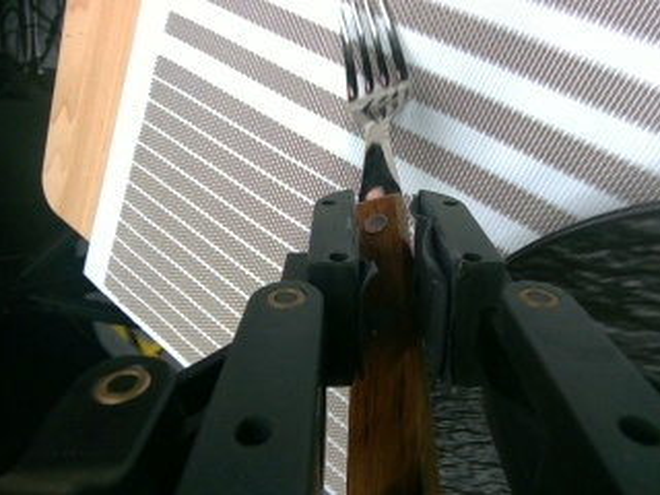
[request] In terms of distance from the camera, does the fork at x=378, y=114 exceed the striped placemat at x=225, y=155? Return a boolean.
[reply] False
